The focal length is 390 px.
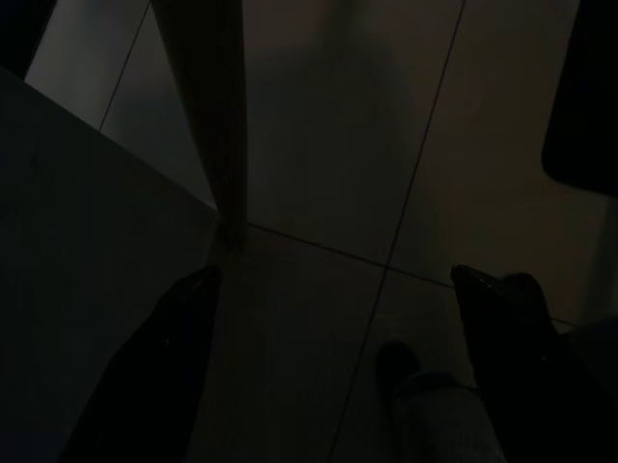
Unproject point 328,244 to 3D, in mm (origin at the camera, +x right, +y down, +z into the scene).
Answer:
(33, 20, 658)

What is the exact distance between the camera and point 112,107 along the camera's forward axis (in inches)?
29.01

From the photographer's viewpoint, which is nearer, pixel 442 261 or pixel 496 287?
pixel 496 287

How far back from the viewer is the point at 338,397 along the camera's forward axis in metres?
0.626

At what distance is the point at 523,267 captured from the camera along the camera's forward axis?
2.087 feet

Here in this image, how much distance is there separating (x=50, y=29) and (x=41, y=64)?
0.249 ft

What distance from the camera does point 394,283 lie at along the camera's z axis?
2.112ft

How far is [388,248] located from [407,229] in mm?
46

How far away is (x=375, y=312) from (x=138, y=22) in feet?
2.344

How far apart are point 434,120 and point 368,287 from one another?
319 mm

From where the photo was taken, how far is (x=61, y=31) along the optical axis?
76.7 cm

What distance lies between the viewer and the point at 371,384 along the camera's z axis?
62.5cm

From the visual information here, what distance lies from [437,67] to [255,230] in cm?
44.0

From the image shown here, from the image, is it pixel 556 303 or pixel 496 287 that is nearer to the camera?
pixel 496 287

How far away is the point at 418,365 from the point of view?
614mm

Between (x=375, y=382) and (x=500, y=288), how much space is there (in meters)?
0.586

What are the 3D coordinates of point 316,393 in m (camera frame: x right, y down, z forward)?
(0.011, 0.264, 0.630)

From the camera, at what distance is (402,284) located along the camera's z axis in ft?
2.109

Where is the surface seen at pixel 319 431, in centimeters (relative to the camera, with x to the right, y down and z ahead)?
(1.5, 32.4, 62.1)

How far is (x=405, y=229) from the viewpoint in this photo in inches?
25.77
